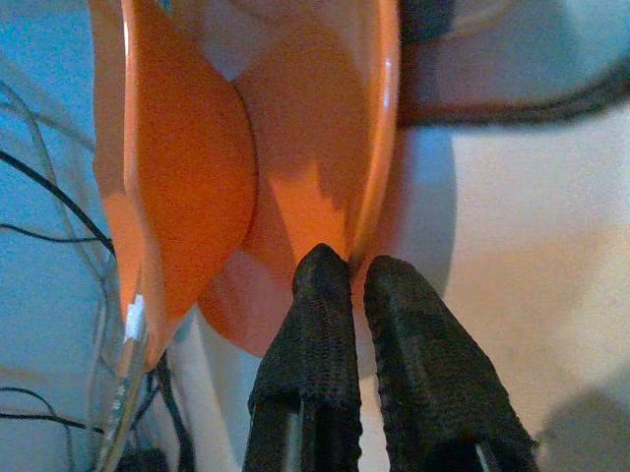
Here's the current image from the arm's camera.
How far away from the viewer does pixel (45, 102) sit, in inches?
I'd estimate 15.9 in.
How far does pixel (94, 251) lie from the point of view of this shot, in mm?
Approximately 448 mm.
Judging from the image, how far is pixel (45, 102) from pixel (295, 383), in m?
approx 0.468 m
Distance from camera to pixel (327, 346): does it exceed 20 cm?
Nope
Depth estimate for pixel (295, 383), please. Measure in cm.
That's 5.9 cm.
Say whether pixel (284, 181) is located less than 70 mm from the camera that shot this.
Nope
